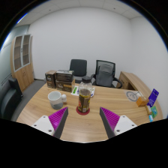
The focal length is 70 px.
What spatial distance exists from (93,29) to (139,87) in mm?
1622

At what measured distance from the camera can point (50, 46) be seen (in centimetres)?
147.5

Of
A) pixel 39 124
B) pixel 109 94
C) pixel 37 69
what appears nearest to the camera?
pixel 39 124

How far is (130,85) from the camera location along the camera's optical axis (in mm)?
978

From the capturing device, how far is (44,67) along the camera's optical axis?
1826 mm

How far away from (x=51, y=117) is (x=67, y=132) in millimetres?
260

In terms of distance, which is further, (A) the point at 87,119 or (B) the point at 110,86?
(B) the point at 110,86

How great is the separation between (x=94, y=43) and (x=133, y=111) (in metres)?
1.595

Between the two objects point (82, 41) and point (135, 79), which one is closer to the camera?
point (135, 79)

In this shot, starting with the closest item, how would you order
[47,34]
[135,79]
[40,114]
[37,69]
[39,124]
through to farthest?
[39,124], [40,114], [135,79], [47,34], [37,69]

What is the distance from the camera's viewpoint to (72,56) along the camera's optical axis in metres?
1.607

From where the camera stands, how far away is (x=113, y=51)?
141.6 centimetres

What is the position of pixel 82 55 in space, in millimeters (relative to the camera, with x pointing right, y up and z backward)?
(-59, 713, -1580)

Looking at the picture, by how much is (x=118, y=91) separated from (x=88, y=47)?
1.320 m

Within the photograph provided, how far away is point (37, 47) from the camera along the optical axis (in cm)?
147.8

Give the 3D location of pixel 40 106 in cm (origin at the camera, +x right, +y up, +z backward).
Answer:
(-31.5, -16.8, -37.3)

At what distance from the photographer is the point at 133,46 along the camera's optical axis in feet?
3.947

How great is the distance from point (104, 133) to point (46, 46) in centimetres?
223.5

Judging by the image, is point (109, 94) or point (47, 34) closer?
point (109, 94)

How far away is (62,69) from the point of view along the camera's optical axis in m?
1.807

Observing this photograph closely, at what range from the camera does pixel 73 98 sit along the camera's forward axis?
19.52 inches

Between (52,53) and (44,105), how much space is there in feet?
5.549

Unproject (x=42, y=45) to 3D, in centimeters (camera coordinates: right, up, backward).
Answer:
(-131.7, 119.9, -145.1)
